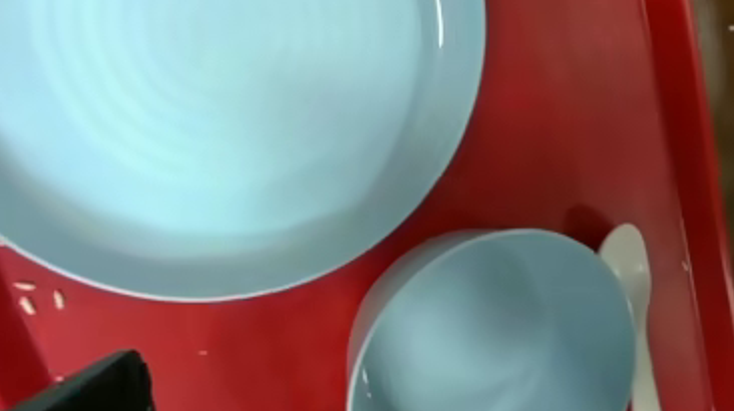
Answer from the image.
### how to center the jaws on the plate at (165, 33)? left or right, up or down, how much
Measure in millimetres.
left 101, then up 13

